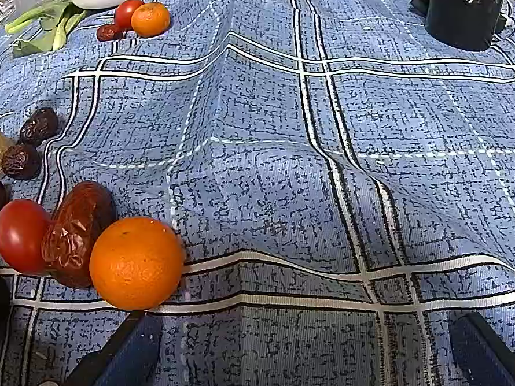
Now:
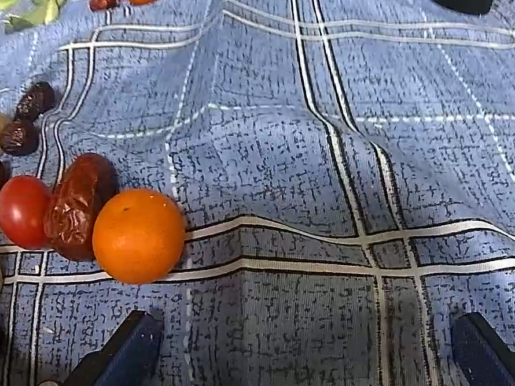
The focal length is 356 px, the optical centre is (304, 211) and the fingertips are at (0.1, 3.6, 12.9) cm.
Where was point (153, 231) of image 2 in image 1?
[152, 257]
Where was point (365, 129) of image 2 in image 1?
[367, 165]
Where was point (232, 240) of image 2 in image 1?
[231, 275]
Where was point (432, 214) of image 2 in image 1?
[434, 250]
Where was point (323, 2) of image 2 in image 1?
[326, 38]
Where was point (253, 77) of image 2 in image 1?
[256, 112]
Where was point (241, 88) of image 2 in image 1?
[243, 123]
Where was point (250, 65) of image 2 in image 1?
[253, 99]
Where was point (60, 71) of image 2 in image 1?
[65, 98]
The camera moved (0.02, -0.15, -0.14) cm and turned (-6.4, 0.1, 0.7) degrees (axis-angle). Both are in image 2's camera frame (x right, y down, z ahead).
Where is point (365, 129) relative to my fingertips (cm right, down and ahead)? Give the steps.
Same point in image 1: (367, 165)
Lens distortion: small
Without the rotation = (367, 165) rotated by (6.4, -0.1, -0.7) degrees = (367, 123)
Disparity in y = 123 - 129 = -6 px, too small to triangulate
Depth by eye: about 15.5 cm
Right of the camera: about 2.8 cm
Down from the camera: about -3.7 cm
Offset = (right, down, depth) - fingertips = (2.8, -3.7, 15.5) - (0.1, 3.6, 12.9) = (2.7, -7.3, 2.6) cm
Between the fingers? no
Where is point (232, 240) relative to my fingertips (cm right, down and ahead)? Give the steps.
Same point in image 1: (231, 275)
Lens distortion: small
Without the rotation = (231, 275) rotated by (6.4, -0.1, -0.7) degrees = (232, 235)
Disparity in y = 235 - 240 = -5 px, too small to triangulate
Depth by eye: about 11.7 cm
Right of the camera = (x - centre x) * depth / focal length = (232 - 304) * 11.7 / 356 = -2.4 cm
Down from the camera = (y - centre y) * depth / focal length = (240 - 211) * 11.7 / 356 = 1.0 cm
Offset = (right, down, depth) - fingertips = (-2.4, 1.0, 11.7) - (0.1, 3.6, 12.9) = (-2.5, -2.6, -1.2) cm
Between the fingers? no
